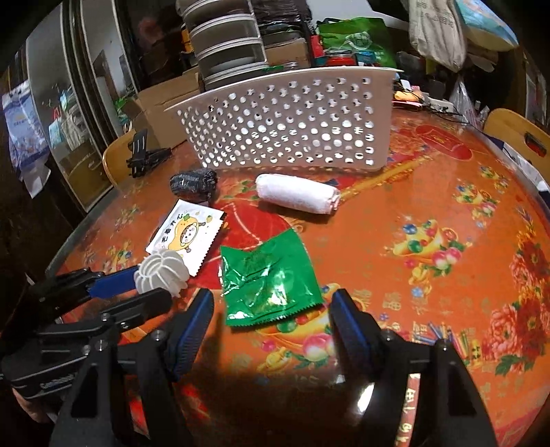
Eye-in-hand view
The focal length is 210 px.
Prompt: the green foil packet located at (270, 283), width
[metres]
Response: Approximately 0.064 metres.

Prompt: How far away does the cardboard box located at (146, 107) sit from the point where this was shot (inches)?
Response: Looks like 15.8 inches.

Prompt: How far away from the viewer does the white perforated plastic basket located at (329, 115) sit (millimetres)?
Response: The depth is 179 millimetres.

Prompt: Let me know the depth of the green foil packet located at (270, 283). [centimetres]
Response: Its depth is about 13.8 centimetres.

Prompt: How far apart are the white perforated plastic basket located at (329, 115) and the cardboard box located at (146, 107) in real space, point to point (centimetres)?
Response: About 49.2 centimetres.

